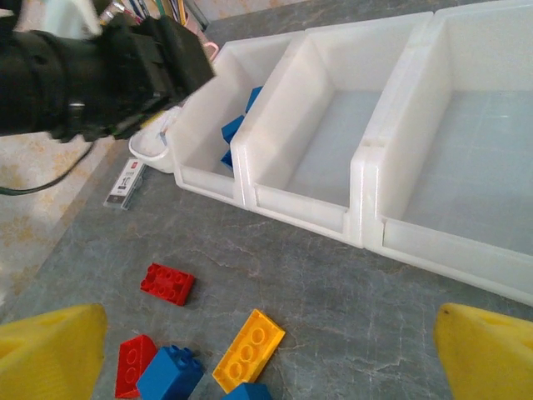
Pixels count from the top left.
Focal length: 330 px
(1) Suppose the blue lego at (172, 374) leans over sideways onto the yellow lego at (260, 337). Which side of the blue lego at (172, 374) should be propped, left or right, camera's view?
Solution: right
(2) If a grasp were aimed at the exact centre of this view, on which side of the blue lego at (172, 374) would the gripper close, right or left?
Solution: right
